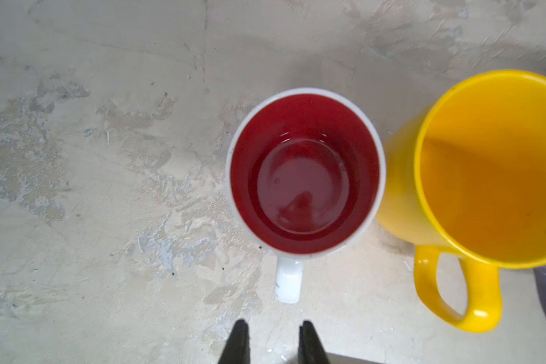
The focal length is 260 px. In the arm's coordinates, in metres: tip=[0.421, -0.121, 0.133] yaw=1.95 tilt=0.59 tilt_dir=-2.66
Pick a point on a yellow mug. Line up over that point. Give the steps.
Yellow mug: at (499, 163)
Where the gripper would land: (286, 297)
Error right in the picture ~ 0.129 m
Error up in the picture ~ 0.072 m
Picture right, in the arm's axes = (cos(yaw), sin(yaw)) = (cos(1.95), sin(1.95)) = (-0.370, 0.929)
Picture up, in the arm's axes = (-sin(yaw), cos(yaw)) = (-0.929, -0.370)
Move = error right * picture right + error up * picture up = 0.129 * (-0.370, 0.929) + 0.072 * (-0.929, -0.370) = (-0.115, 0.093) m
Goal = tip + move = (0.421, -0.121) + (-0.115, 0.093) = (0.306, -0.028) m
Length of the move = sqrt((-0.115)**2 + 0.093**2) = 0.148 m
Lined up already (within 0.02 m)? 0.148 >= 0.02, so no
